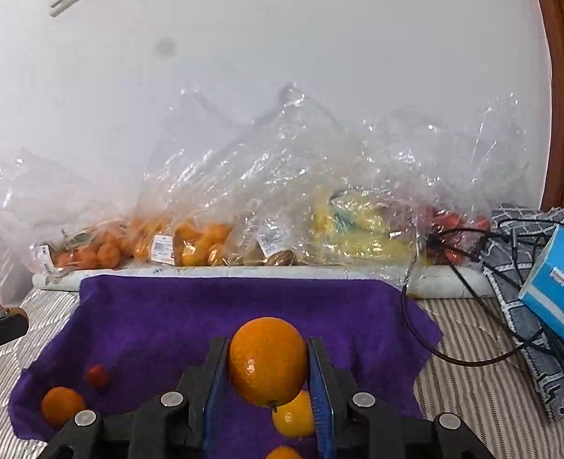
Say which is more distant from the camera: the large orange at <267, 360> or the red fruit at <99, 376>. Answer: red fruit
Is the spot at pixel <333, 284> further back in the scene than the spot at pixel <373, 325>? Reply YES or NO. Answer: YES
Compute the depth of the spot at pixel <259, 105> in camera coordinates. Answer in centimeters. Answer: 36.5
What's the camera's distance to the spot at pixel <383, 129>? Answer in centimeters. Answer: 26.7
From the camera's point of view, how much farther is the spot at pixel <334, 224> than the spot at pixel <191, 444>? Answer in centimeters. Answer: 24.4
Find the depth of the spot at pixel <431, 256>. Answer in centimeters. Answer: 26.7
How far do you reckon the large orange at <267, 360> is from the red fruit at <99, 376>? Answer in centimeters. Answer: 21.3
